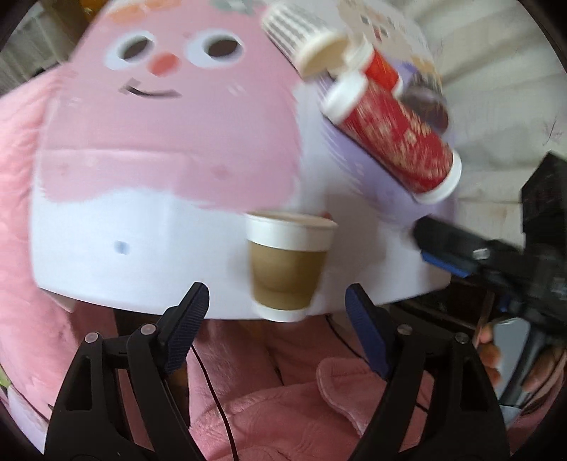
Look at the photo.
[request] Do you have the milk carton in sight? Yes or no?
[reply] No.
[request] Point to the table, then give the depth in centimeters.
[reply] (142,262), 17.9 centimeters
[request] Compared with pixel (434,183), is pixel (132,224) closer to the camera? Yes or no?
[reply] Yes.
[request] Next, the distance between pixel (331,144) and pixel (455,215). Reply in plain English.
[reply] roughly 31.8 centimeters
